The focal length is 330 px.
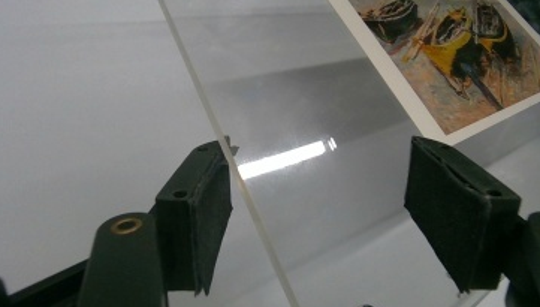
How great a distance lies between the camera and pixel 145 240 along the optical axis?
6.4 cm

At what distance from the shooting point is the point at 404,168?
21.1 centimetres

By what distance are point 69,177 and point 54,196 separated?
0.41 inches

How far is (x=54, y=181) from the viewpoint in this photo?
14.7 cm

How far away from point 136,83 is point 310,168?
0.372 feet

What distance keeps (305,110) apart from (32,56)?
0.533 feet

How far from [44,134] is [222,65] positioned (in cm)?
11.1

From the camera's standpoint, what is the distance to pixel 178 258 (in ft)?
0.241

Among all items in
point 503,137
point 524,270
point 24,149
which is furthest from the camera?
point 503,137

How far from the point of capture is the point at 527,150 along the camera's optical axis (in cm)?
26.2

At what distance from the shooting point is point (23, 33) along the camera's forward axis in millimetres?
192

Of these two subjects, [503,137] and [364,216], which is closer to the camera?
[364,216]

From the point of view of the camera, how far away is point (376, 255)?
167mm

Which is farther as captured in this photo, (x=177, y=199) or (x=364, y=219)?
(x=364, y=219)

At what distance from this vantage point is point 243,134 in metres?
0.192

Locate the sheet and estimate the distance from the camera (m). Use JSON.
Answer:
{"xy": [304, 77], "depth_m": 0.238}

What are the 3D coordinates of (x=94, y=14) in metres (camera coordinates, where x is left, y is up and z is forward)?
(0.117, 0.093, 0.218)

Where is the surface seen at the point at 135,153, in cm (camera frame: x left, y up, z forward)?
(6.7, 0.0, 16.5)
